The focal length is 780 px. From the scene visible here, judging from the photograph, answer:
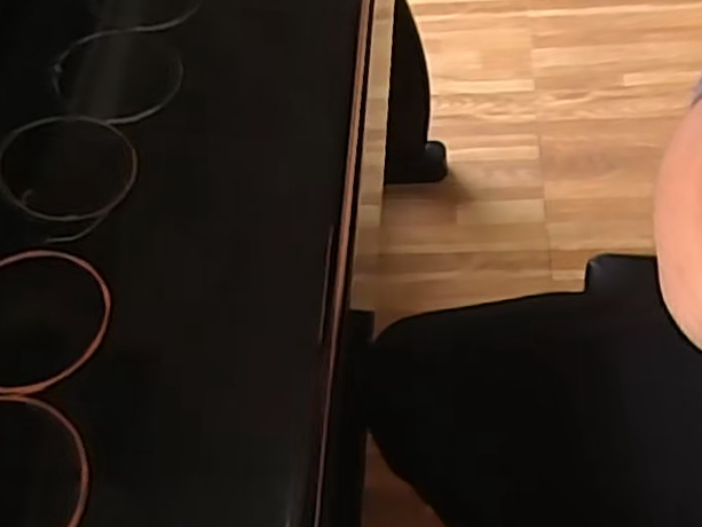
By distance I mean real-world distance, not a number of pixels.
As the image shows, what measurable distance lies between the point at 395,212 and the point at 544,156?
281mm

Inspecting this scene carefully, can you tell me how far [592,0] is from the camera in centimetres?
151.4

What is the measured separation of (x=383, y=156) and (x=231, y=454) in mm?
560

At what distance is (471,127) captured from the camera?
1383 mm

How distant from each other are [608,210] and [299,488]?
0.653 m

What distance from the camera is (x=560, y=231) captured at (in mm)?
1246

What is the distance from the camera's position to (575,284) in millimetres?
1196

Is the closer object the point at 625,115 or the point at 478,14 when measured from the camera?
the point at 625,115

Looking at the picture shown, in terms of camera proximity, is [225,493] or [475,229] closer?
[225,493]

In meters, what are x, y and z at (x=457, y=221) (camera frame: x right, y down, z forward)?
(0.177, -0.070, 1.267)

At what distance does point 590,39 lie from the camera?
145.2 centimetres

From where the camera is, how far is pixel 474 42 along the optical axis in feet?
4.879

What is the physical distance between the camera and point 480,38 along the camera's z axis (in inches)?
58.74

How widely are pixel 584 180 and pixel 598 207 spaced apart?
0.208 ft

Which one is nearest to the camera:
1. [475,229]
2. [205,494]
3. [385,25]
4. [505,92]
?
[205,494]

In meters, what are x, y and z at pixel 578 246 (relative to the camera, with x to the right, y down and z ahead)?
(0.368, -0.027, 1.230)

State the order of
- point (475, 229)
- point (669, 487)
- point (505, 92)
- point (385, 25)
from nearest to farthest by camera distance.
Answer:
point (669, 487), point (475, 229), point (505, 92), point (385, 25)

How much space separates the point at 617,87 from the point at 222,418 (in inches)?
35.72

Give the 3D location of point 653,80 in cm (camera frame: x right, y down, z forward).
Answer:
(56.3, -34.0, 139.6)

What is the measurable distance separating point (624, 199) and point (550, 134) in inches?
7.23

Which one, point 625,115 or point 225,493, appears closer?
point 225,493

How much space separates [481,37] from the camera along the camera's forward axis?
4.898ft

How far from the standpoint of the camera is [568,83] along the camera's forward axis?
1.408 metres
